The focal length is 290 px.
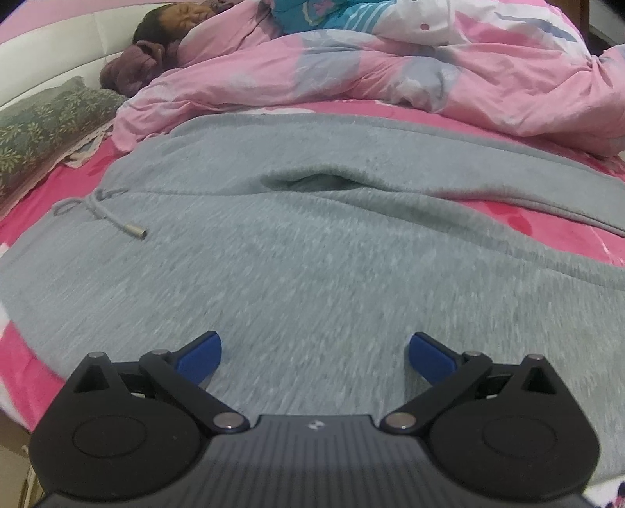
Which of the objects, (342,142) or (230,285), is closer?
(230,285)

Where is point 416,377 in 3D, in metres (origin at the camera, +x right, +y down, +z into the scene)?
(0.054, 0.058, 0.140)

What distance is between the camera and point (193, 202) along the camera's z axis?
0.766 ft

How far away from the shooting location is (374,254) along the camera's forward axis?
0.630ft

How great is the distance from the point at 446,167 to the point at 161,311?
12.67 inches

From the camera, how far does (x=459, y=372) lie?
0.258 ft

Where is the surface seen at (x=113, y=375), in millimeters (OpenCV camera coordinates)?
(-62, 33, 70)

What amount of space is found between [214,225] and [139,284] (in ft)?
0.232

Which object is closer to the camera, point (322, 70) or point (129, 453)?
point (129, 453)

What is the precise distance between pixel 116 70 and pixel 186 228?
0.739m

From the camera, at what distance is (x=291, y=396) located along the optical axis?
133 mm

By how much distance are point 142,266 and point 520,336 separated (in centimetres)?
25.7

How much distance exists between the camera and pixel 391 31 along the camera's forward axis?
1.696ft

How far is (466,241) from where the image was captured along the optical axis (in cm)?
20.1

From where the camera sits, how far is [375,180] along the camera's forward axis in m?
0.251

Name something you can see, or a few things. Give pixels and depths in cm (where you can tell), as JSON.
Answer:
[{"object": "green floral pillow", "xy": [42, 125]}, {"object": "white headboard", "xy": [58, 39]}, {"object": "pink bed sheet", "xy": [547, 231], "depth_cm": 23.9}, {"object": "person", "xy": [175, 23]}, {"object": "pink patterned duvet", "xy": [390, 74], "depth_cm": 51.3}, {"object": "knotted drawstring", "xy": [97, 211], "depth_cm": 21.6}]

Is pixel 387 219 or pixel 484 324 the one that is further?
pixel 387 219

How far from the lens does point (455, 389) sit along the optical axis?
0.070 m
